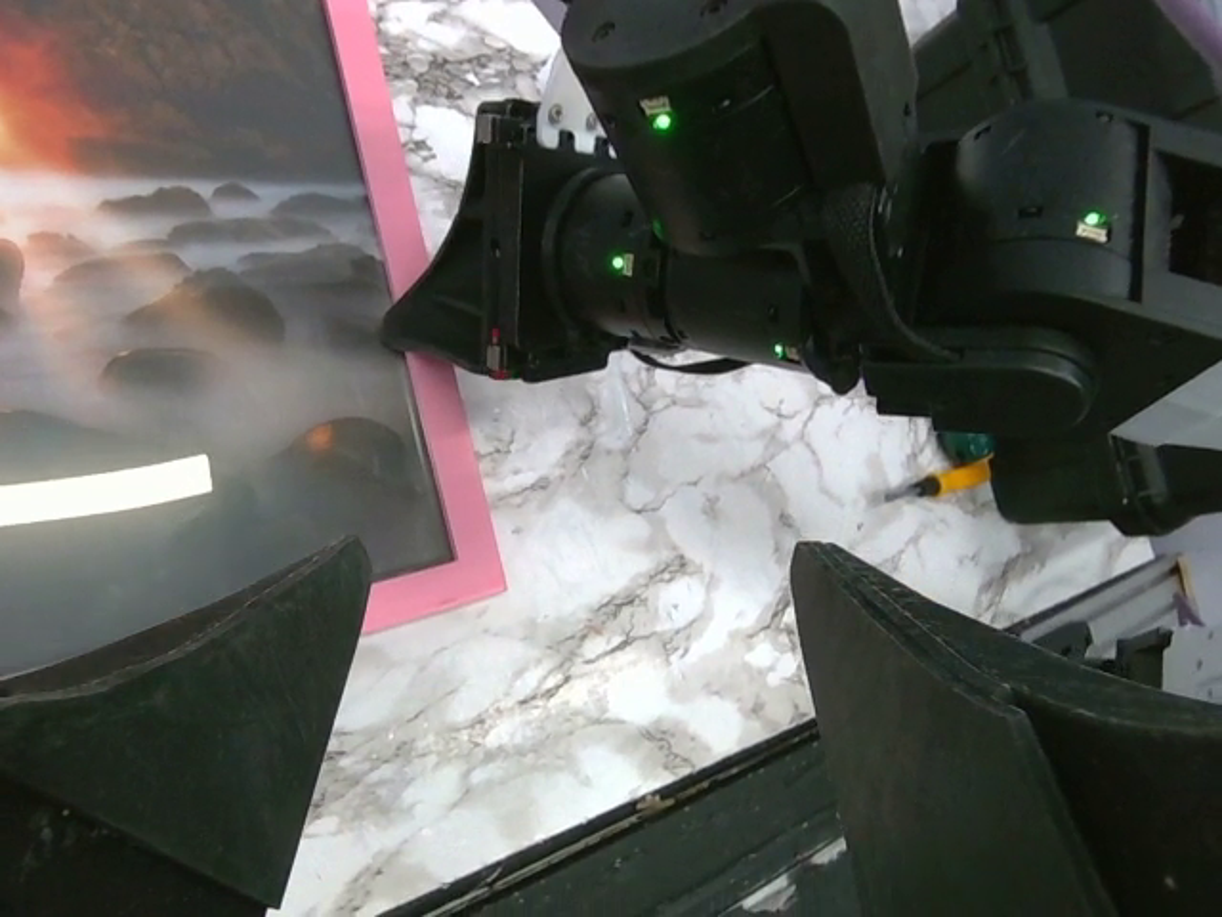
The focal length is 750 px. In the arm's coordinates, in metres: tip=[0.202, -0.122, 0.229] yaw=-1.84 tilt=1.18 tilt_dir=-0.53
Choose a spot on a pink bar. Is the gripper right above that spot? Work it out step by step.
Pink bar: at (401, 600)
Spot straight below the gripper: (344, 605)
Offset right in the picture ~ 0.021 m
Offset up in the picture ~ 0.002 m
Picture right, in the arm's axes = (cos(yaw), sin(yaw)) = (cos(-1.84), sin(-1.84)) = (-0.266, -0.964)
Picture up, in the arm's axes = (-sin(yaw), cos(yaw)) = (0.964, -0.266)
Move = offset right * picture right + offset up * picture up = 0.021 * (-0.266, -0.964) + 0.002 * (0.964, -0.266) = (-0.004, -0.021) m
Goal = tip + move = (0.202, -0.122) + (-0.004, -0.021) = (0.198, -0.143) m
Distance to move = sqrt((-0.004)**2 + (-0.021)**2) = 0.021 m
Lined up (within 0.02 m)? 0.021 >= 0.02, so no
